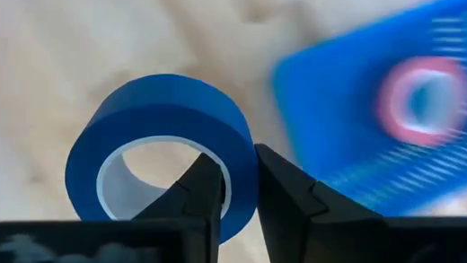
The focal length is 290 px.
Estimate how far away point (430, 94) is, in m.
0.207
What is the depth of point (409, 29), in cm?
21.4
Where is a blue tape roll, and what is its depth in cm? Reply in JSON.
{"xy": [165, 107], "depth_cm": 8.1}
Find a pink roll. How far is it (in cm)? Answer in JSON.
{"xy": [427, 70], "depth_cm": 20.5}
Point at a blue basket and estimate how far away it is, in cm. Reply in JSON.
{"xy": [392, 174], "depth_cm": 22.5}
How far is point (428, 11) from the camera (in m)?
0.214
